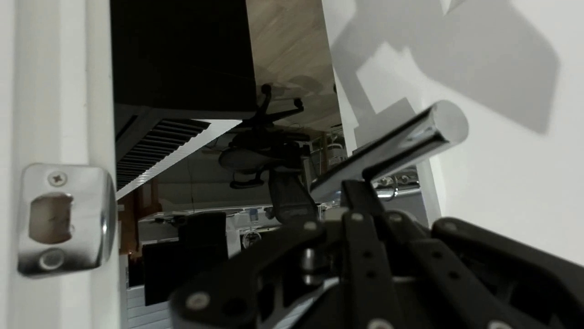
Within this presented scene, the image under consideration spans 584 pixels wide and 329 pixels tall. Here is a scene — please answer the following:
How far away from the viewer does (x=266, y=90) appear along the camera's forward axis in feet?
9.65

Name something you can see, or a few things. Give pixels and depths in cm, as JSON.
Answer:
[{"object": "strike plate", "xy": [88, 214], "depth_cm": 18.9}, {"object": "dark office chair", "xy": [292, 196], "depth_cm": 334.2}]

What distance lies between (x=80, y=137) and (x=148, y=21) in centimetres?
43.1

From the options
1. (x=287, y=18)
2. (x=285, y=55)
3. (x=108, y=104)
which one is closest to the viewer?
(x=108, y=104)

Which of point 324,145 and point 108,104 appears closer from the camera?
point 108,104

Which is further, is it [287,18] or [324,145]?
[324,145]

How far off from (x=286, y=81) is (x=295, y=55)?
43.7 cm

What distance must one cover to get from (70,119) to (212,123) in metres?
0.51

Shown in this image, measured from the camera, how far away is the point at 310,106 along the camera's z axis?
3.53 metres

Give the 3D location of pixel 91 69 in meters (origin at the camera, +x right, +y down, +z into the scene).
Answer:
(-0.127, -0.060, 0.210)

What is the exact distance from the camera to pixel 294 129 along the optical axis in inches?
173.52

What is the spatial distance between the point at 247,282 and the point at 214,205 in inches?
140.17

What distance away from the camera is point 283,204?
334.7cm

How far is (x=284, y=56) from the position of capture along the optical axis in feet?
7.98

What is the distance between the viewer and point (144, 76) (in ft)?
1.76

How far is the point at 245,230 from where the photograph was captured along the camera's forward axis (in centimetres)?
413.0

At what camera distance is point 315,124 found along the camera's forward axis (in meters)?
4.26

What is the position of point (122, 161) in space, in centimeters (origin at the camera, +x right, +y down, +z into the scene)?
(-46.9, -1.0, 91.3)
